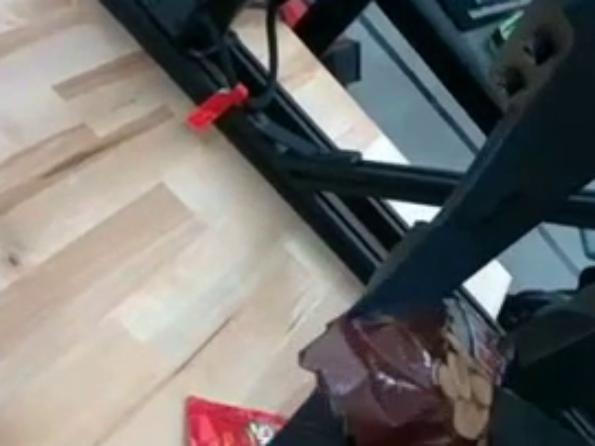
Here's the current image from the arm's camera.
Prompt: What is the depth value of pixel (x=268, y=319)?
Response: approximately 0.471 metres

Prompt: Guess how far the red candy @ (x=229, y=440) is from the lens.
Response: approximately 0.393 metres

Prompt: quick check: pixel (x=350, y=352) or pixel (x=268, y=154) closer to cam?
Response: pixel (x=350, y=352)

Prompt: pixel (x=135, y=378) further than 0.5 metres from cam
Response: no

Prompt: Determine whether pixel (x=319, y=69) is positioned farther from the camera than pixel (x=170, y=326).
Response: yes

